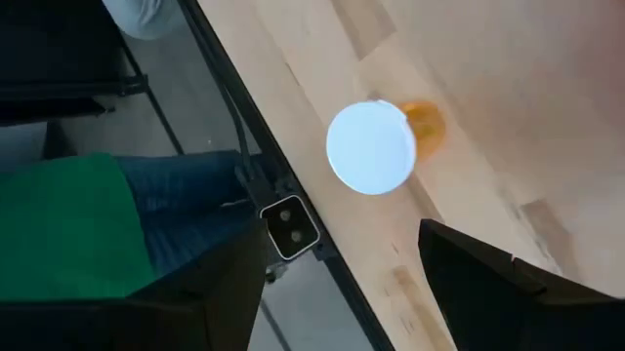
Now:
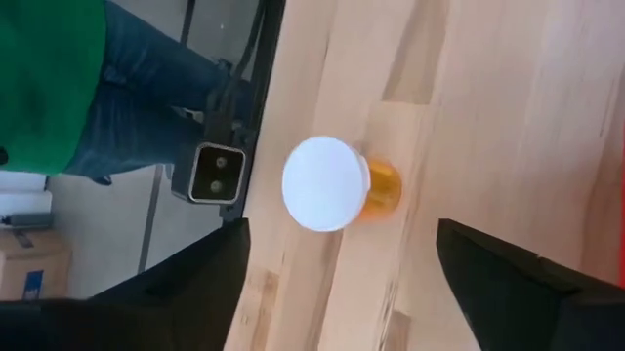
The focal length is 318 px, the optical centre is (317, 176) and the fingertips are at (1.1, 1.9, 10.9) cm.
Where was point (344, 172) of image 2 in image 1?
[378, 121]
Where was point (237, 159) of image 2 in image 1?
[295, 203]
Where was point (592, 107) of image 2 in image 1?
out of view
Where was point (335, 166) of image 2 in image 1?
[367, 124]
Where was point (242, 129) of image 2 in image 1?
[280, 181]
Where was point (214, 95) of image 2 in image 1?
[239, 170]
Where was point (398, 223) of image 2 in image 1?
[460, 136]
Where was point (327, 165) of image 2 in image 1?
[361, 129]
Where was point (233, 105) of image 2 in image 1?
[260, 170]
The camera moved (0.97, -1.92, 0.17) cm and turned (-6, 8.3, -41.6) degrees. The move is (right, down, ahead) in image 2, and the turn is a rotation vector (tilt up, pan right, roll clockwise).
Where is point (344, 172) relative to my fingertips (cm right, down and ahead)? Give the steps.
In image 1: (378, 121)
Lens distortion: small
Corrected for the turn = (378, 121) rotated by (6, -8.3, 41.6) degrees = (368, 129)
Shift in y = 129 - 172 = -43 px
Pixels from centre = 129 - 176 = -47 px
Depth = (focal length * move down - pixels from centre * move ahead) / shift = (318 * (-1.92) - (-47) * 0.17) / (-43) = (-610.56 - (-7.99)) / (-43) = -602.57 / (-43) = 14.0 cm
Right of the camera = (x - centre x) * depth / focal length = (344 - 317) * 14.0 / 318 = 1.2 cm
Down from the camera = (y - centre y) * depth / focal length = (172 - 176) * 14.0 / 318 = -0.2 cm
Offset = (right, down, depth) - fingertips = (1.2, -0.2, 14.0) - (1.1, 1.9, 10.9) = (0.1, -2.1, 3.1) cm
Between the fingers? no
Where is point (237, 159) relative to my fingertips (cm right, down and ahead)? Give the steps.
In image 1: (295, 203)
Lens distortion: small
Corrected for the turn = (295, 203) rotated by (6, -8.3, 41.6) degrees = (251, 135)
Shift in y = 135 - 159 = -24 px
Pixels from centre = 135 - 176 = -41 px
Depth = (focal length * move down - pixels from centre * move ahead) / shift = (318 * (-1.92) - (-41) * 0.17) / (-24) = (-610.56 - (-6.97)) / (-24) = -603.59 / (-24) = 25.1 cm
Right of the camera = (x - centre x) * depth / focal length = (237 - 317) * 25.1 / 318 = -6.3 cm
Down from the camera = (y - centre y) * depth / focal length = (159 - 176) * 25.1 / 318 = -1.3 cm
Offset = (right, down, depth) - fingertips = (-6.3, -1.3, 25.1) - (1.1, 1.9, 10.9) = (-7.4, -3.2, 14.2) cm
Between the fingers? no
